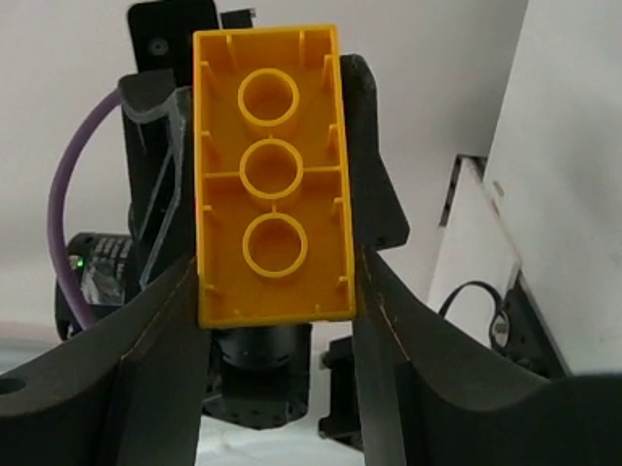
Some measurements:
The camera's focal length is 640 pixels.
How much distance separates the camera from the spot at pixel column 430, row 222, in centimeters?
Approximately 74.5 cm.
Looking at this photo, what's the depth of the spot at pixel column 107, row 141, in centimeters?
The spot at pixel column 107, row 141 sits about 63.5 cm away.
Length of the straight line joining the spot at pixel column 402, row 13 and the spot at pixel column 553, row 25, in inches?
It comes to 6.7 in.
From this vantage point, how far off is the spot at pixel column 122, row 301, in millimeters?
301 mm.
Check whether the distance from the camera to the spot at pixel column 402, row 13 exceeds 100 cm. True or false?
False
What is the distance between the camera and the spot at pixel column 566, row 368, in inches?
The camera is 17.1 in from the spot at pixel column 566, row 368.
